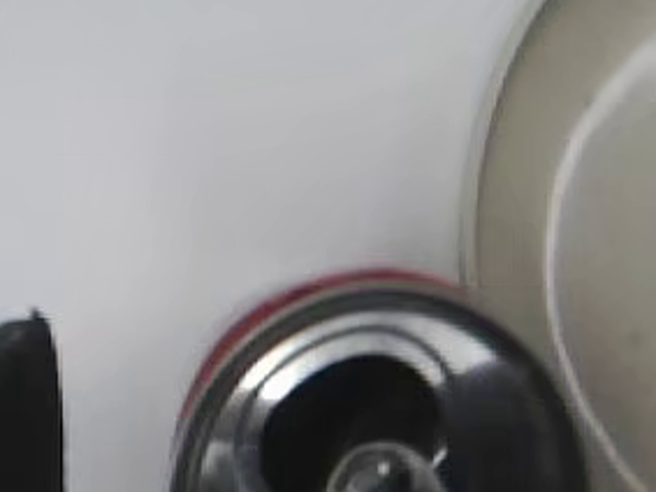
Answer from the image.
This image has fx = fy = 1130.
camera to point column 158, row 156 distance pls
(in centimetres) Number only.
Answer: 30.5
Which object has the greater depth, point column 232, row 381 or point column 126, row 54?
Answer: point column 126, row 54
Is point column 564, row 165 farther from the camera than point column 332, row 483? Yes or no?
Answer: Yes
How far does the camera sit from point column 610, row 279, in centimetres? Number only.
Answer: 30.0
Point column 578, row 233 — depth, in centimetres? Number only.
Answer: 30.1
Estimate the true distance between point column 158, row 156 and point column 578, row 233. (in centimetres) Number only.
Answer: 11.3
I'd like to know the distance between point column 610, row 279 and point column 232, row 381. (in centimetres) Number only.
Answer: 15.8
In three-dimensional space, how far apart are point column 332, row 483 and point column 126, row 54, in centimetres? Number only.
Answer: 17.3
